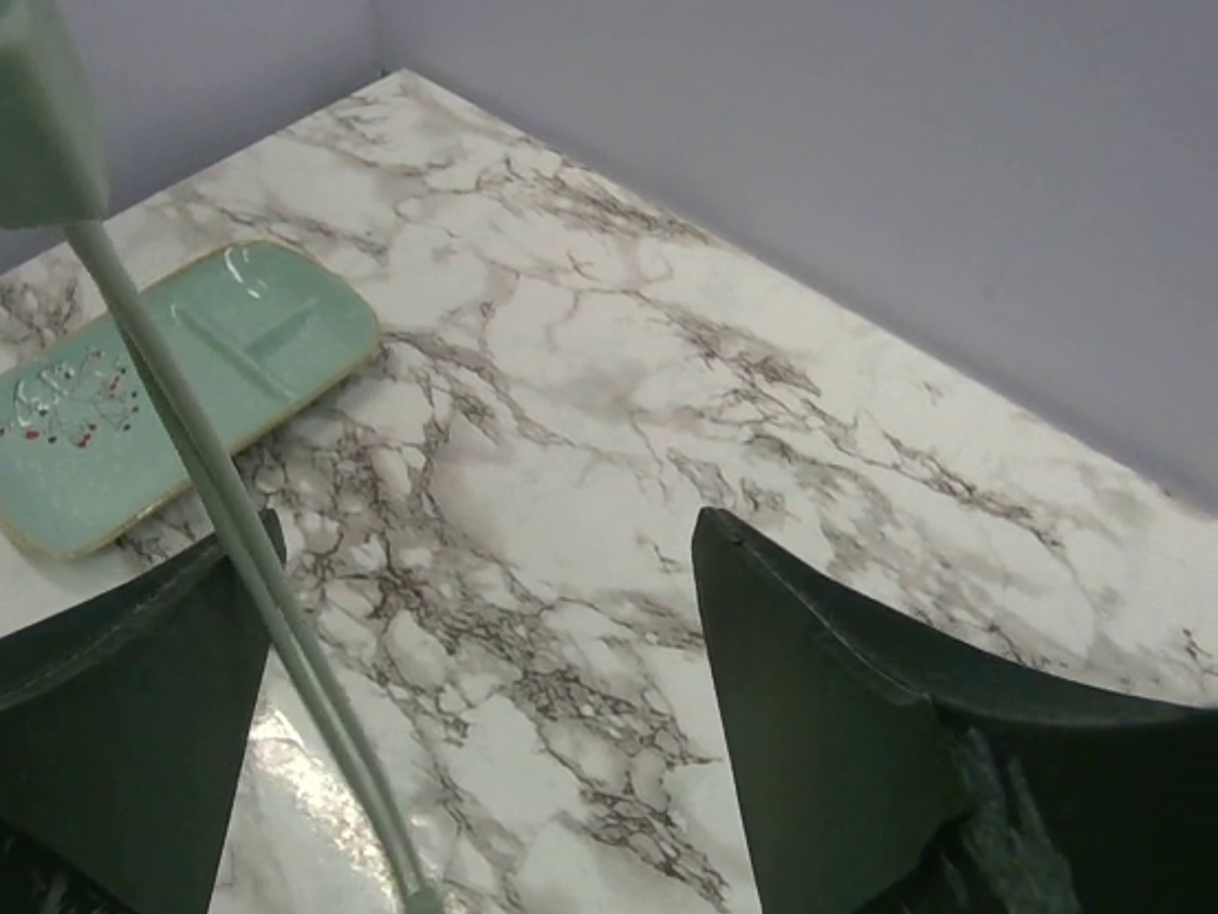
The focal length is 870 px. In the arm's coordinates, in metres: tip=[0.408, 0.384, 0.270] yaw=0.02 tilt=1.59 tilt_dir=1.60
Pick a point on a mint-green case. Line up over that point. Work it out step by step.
Mint-green case: pixel (60, 445)
Where the gripper would land: (491, 891)
Gap right in the image: about -0.233 m
Gap up in the image: about 0.209 m
Image right, in the arm's axes = (cos(yaw), sin(yaw)) = (cos(0.02), sin(0.02)) = (1.000, 0.020)
Image up, in the arm's axes = (-sin(yaw), cos(yaw)) = (-0.020, 1.000)
Move = gap right * image right + gap up * image up = -0.233 * (1.000, 0.020) + 0.209 * (-0.020, 1.000) = (-0.237, 0.204) m
Goal = tip + move = (0.408, 0.384) + (-0.237, 0.204) = (0.171, 0.588) m
Length of the move = sqrt((-0.237)^2 + 0.204^2) = 0.313 m
Lined up already (within 0.02 m)? 0.313 >= 0.02, so no
